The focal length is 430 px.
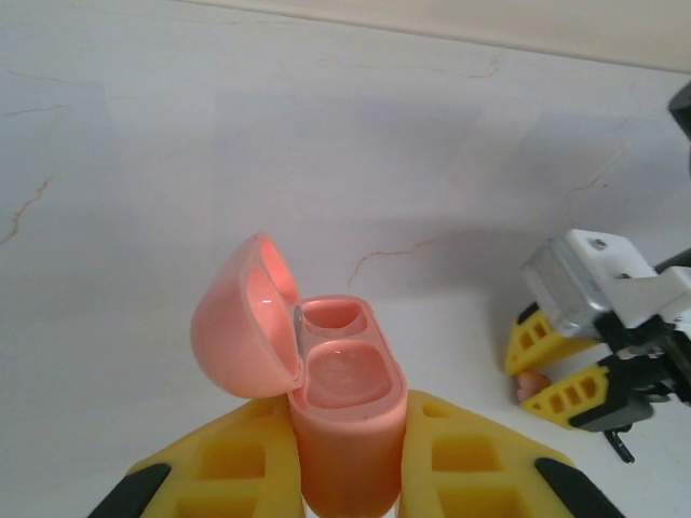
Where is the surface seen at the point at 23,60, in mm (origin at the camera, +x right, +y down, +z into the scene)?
(-239, -145, 311)

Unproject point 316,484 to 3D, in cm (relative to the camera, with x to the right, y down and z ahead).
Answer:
(-0.5, 4.0, 7.3)

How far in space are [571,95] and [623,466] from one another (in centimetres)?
42.7

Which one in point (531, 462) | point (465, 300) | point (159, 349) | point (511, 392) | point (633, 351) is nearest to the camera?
point (531, 462)

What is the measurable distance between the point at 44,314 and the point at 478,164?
0.35m

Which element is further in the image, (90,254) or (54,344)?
(90,254)

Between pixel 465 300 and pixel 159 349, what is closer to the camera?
pixel 159 349

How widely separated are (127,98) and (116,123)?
1.12 inches

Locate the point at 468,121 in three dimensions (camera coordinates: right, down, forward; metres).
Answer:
(0.123, -0.137, 0.427)

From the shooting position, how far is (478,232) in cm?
34.9

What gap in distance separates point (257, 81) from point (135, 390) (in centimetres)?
27.2

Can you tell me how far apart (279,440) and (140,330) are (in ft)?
0.64

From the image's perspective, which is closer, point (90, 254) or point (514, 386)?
point (90, 254)

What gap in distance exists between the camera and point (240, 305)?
2.60 inches

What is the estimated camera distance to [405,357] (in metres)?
0.27

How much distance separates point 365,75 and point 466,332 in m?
0.27

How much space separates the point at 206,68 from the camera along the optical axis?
0.36 m

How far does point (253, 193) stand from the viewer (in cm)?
30.6

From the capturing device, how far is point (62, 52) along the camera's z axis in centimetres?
32.6

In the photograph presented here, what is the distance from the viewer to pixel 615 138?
49.4 centimetres

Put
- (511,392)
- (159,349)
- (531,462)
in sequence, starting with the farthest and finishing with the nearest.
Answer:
1. (511,392)
2. (159,349)
3. (531,462)

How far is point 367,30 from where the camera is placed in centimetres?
46.5

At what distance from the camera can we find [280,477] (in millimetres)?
60
